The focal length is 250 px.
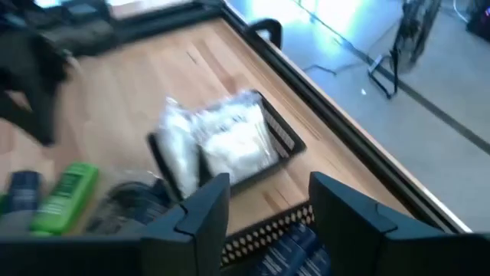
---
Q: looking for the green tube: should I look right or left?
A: left
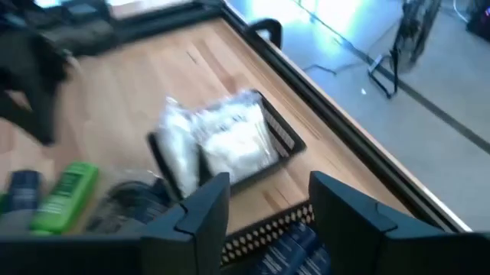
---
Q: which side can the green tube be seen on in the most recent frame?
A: left
